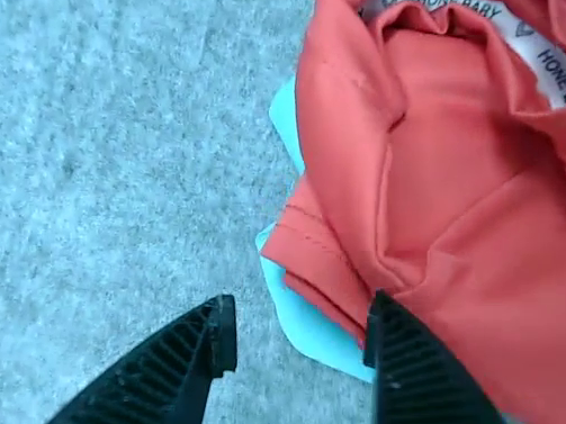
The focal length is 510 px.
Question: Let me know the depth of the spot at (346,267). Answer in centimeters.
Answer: approx. 14.9cm

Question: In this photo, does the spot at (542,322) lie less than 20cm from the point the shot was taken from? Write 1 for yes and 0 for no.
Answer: 1

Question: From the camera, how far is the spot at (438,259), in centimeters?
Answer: approx. 14.3cm

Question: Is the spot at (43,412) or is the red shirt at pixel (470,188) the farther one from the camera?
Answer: the spot at (43,412)

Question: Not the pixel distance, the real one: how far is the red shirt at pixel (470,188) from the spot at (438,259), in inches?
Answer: approx. 1.0in

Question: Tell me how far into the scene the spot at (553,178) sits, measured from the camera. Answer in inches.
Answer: approx. 6.1in

